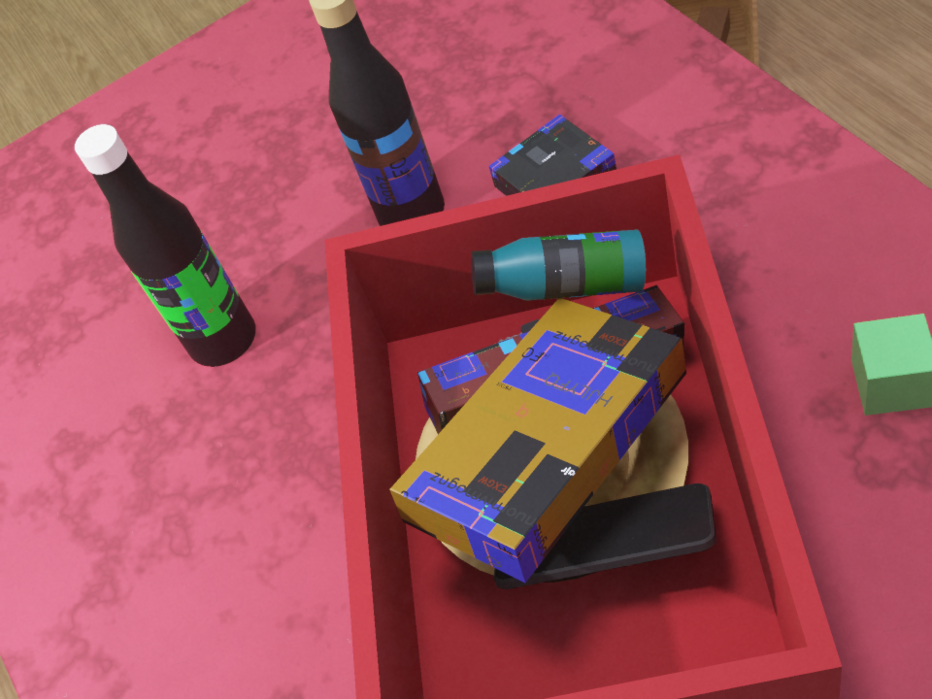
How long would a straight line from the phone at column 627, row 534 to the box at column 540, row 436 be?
The distance is about 9.2 centimeters.

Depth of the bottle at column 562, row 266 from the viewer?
Depth: 82.4 centimeters.

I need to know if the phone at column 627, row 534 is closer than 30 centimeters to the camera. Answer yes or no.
no

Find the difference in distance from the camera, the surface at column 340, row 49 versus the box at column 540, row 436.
It's 13.7 centimeters farther away.

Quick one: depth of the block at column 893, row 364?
It's 82.4 centimeters away.

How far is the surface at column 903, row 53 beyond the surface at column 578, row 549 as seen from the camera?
My estimate is 127.5 centimeters.

